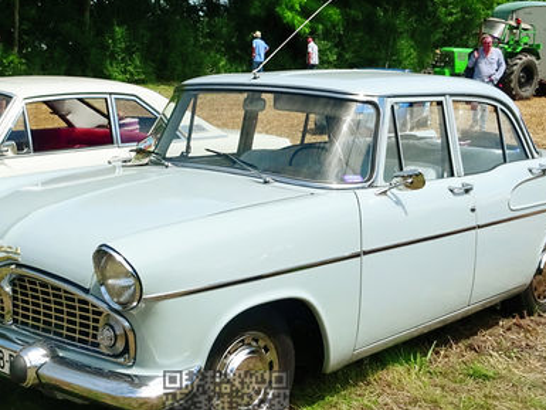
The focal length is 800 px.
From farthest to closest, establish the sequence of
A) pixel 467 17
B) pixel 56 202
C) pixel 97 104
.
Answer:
pixel 467 17, pixel 97 104, pixel 56 202

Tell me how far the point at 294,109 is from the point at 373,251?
3.01ft

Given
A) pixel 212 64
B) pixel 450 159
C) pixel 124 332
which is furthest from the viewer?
pixel 212 64

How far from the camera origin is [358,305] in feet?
12.3

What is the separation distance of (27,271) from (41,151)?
8.70 ft

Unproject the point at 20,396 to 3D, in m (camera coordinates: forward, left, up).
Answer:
(4.03, 1.29, -0.98)

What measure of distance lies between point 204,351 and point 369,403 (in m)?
1.21

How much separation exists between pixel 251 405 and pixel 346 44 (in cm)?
2956

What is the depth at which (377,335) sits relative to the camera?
12.8 ft

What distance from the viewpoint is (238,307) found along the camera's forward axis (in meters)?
3.24

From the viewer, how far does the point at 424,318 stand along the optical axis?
13.8ft

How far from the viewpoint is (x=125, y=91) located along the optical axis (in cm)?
627

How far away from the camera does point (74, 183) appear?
13.4 ft

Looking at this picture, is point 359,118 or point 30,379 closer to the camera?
point 30,379

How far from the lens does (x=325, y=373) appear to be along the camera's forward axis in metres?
4.02

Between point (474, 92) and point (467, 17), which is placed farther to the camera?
point (467, 17)

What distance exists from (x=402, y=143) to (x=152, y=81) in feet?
74.9

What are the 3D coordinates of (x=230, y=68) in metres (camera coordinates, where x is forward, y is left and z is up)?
(28.83, 1.54, 4.93)

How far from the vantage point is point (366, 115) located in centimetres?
404

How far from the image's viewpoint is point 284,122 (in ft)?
14.0

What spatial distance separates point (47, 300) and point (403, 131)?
2.01 meters

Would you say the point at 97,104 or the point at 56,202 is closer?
the point at 56,202

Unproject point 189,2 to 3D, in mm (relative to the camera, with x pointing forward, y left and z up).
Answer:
(29161, 3076, 7453)
